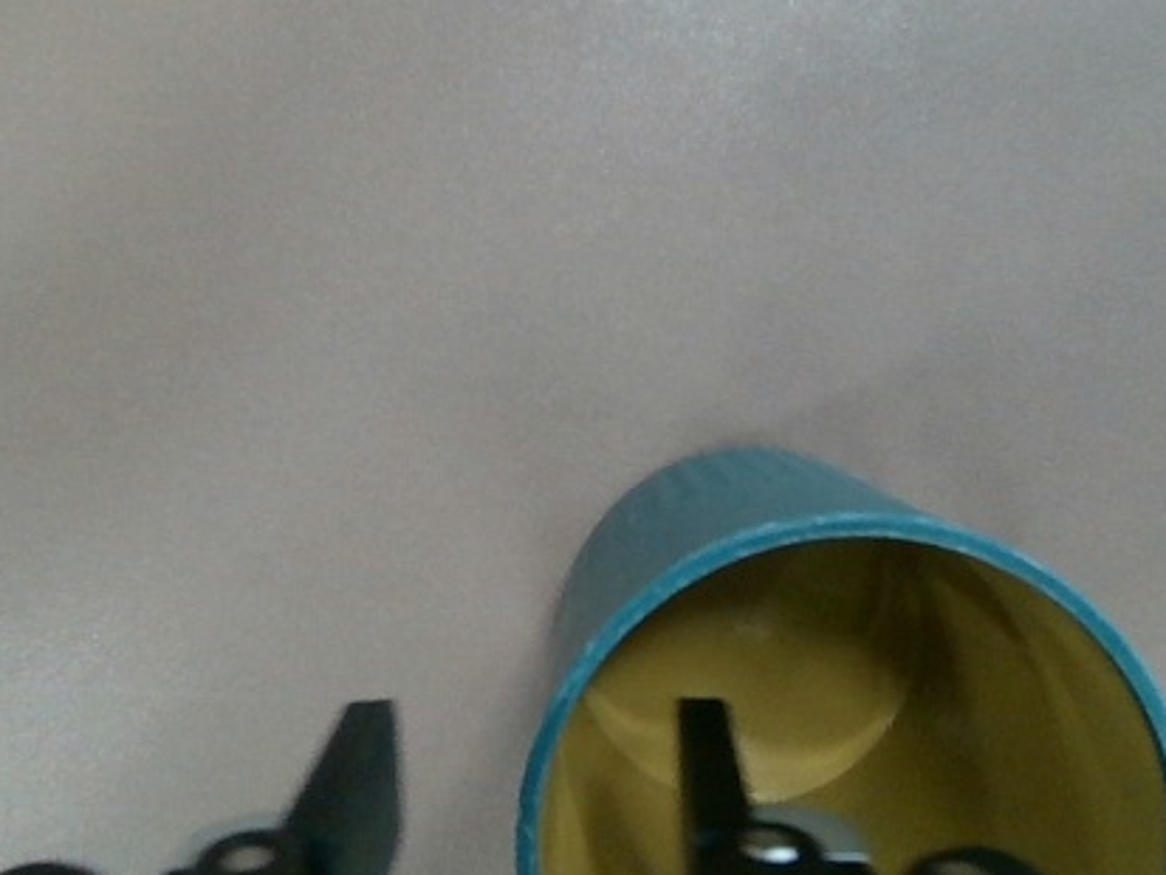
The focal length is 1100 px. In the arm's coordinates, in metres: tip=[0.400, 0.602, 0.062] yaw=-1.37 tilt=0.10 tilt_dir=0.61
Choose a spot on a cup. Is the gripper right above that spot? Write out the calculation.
Cup: pixel (927, 692)
Where the gripper would land: (533, 754)
Error right in the image ~ 0.072 m
Error up in the image ~ -0.008 m, ignoring height (the point only appears above the landing spot because of the viewpoint)
Image right, in the arm's axes = (cos(yaw), sin(yaw)) = (cos(-1.37), sin(-1.37)) = (0.199, -0.980)
Image up, in the arm's axes = (-sin(yaw), cos(yaw)) = (0.980, 0.199)
Move = error right * image right + error up * image up = 0.072 * (0.199, -0.980) + (-0.008) * (0.980, 0.199) = (0.006, -0.072) m
New position = tip + move = (0.400, 0.602) + (0.006, -0.072) = (0.406, 0.530) m
Length of the move = sqrt(0.006**2 + (-0.072)**2) = 0.072 m
Lined up (within 0.02 m)? 0.072 >= 0.02, so no
